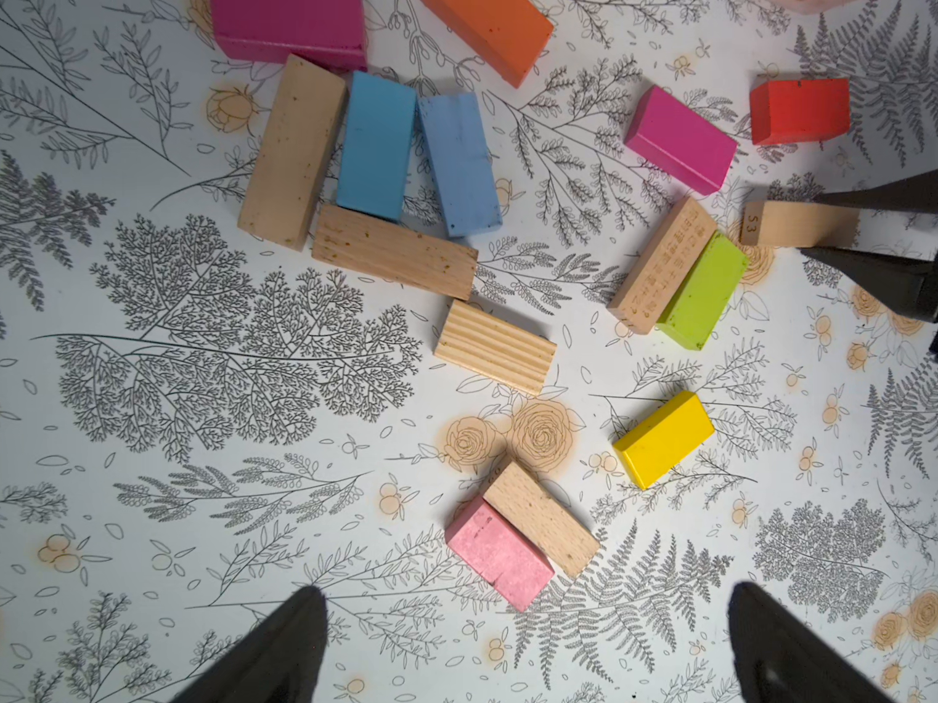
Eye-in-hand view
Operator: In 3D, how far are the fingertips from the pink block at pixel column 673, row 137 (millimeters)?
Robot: 230 millimeters.
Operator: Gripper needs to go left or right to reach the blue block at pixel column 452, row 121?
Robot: Left.
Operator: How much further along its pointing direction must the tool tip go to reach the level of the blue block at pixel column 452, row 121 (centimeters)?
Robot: 16.6 centimeters.
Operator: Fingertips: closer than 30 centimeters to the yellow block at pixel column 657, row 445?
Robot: Yes.
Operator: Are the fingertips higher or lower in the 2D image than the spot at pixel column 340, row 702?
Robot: Higher.
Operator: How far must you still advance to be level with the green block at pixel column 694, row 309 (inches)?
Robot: 6.6 inches.
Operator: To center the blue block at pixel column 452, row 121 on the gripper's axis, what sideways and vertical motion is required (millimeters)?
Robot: Left 34 millimeters, then up 97 millimeters.
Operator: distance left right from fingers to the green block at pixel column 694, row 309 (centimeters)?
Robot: Right 10.1 centimeters.
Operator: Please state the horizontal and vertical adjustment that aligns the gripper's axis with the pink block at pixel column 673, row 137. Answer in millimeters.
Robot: Right 83 millimeters, then up 91 millimeters.
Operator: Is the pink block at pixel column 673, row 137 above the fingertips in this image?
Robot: Yes.
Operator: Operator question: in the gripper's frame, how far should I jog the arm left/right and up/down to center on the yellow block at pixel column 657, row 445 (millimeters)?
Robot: Right 80 millimeters, then down 61 millimeters.
